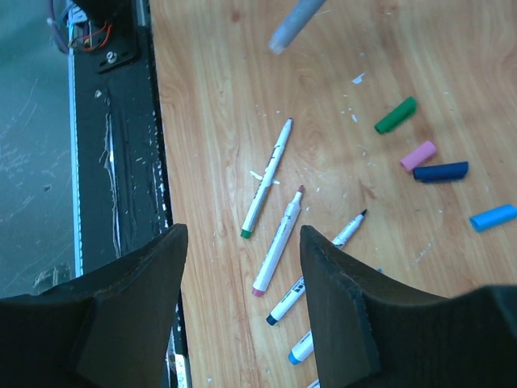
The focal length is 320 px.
Query: Which way must you shift to be aligned with the green cap located at [406, 109]: left or right? Return JSON.
Result: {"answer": "right"}
Query: The green cap located at [406, 109]: how far in front of the fingers, along the direction the hand points? Use cm. Return JSON.
Result: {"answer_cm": 16.0}
Query: tool tip to the dark blue cap located at [455, 171], distance please
Use cm. Return JSON.
Result: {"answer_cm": 21.0}
Query: Determine how far the end effector tips are from the pen located at [254, 212]. Use cm. Return JSON.
Result: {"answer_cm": 16.1}
